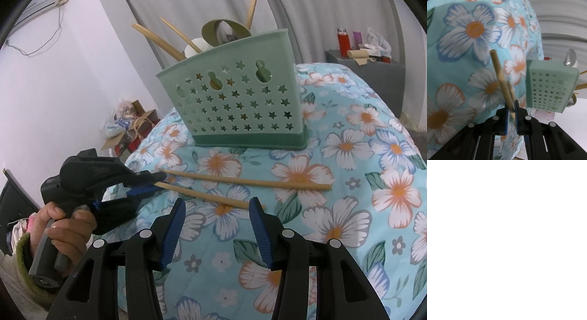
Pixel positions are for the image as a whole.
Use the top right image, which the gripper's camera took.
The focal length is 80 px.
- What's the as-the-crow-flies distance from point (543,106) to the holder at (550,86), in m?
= 0.101
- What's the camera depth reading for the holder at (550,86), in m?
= 0.174
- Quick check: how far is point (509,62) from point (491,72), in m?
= 0.041
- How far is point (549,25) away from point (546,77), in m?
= 0.998
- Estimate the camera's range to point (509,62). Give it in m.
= 0.113
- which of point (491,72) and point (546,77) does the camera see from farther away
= point (546,77)
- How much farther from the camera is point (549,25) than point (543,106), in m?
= 0.482
